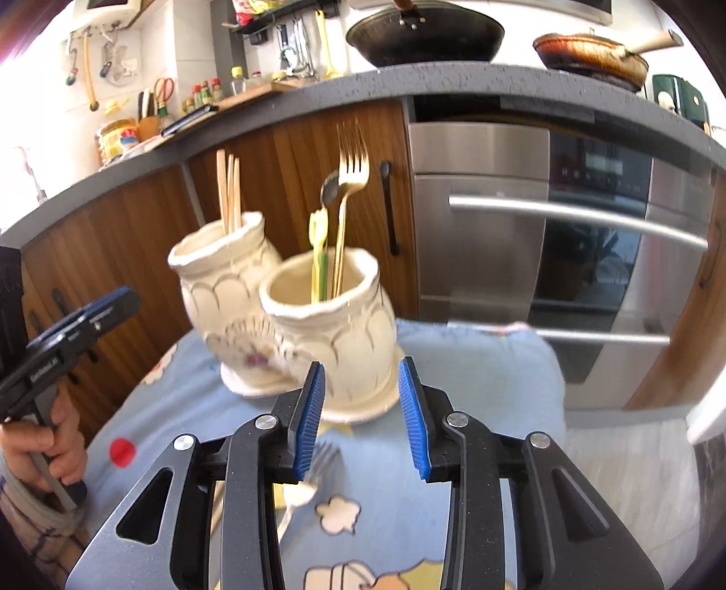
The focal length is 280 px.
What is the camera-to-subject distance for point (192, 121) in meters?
0.315

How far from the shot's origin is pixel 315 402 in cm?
9.2

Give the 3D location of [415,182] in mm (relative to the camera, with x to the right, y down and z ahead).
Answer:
(75, -170, 375)

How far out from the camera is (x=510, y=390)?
0.208 m

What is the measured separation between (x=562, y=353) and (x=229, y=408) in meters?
0.562

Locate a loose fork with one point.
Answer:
(309, 477)

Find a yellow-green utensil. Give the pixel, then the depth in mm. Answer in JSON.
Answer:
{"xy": [320, 245], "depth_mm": 202}

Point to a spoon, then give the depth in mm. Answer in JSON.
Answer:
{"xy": [329, 191], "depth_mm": 200}

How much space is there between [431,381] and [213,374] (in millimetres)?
228

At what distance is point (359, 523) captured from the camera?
14.3 cm

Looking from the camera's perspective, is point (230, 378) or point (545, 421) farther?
point (230, 378)

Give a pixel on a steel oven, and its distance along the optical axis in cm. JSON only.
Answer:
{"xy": [545, 227], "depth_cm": 34.1}

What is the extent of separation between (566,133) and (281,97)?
0.411 meters

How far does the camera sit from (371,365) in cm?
17.9

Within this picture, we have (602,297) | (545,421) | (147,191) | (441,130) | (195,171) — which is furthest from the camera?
(195,171)

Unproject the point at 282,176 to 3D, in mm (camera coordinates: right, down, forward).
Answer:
(-138, -211, 431)

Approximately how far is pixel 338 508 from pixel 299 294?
0.161 meters

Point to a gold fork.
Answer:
[352, 154]

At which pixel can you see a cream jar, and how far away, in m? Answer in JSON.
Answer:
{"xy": [336, 327], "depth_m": 0.159}

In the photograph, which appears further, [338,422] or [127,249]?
[127,249]

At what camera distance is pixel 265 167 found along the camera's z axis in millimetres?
429

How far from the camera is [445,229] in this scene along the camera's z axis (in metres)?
0.402

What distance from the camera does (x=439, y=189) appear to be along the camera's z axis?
1.210ft
